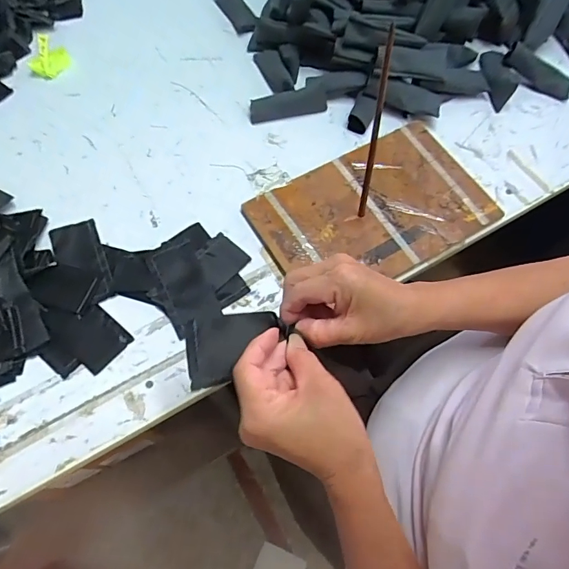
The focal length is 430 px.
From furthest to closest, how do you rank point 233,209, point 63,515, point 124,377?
point 63,515 > point 233,209 > point 124,377

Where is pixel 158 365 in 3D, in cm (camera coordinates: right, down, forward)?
(-13.5, 8.7, 46.9)

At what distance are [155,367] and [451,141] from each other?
0.475 m

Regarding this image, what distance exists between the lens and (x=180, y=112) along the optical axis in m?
0.624

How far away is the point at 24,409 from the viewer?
1.484ft

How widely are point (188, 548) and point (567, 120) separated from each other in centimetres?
116.4

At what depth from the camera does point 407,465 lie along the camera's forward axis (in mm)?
357

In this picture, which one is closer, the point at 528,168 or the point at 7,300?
the point at 7,300

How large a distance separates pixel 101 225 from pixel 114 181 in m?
0.070

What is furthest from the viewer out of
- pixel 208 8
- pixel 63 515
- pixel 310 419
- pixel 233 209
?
pixel 63 515

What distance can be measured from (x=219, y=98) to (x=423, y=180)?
1.027 ft

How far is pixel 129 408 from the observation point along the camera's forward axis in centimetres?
44.9

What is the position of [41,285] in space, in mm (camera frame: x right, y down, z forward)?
(-276, 2, 500)

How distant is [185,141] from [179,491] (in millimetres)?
874

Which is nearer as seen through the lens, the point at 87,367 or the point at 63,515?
the point at 87,367

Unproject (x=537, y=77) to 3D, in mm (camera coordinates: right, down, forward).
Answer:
(357, -292, 608)

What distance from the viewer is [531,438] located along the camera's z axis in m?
0.241

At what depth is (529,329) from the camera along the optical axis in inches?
12.27

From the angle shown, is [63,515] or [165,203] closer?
[165,203]

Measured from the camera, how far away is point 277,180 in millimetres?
560

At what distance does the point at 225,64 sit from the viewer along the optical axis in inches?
26.37

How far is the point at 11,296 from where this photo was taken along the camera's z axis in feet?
1.591

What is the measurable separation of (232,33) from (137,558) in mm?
1118
